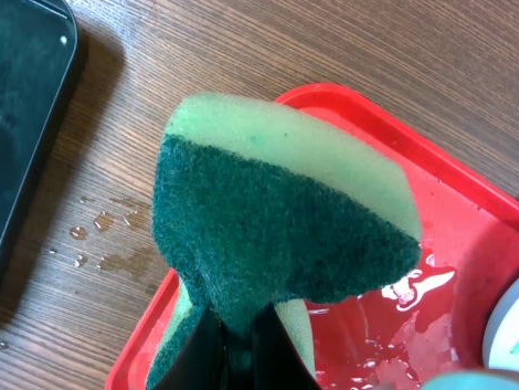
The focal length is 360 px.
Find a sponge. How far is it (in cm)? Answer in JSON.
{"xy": [286, 219], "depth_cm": 7.9}
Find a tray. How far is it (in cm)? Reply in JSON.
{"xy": [399, 335], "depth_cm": 28.7}
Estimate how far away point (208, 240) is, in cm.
8.0
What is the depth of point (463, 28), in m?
0.242
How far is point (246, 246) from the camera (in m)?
0.079
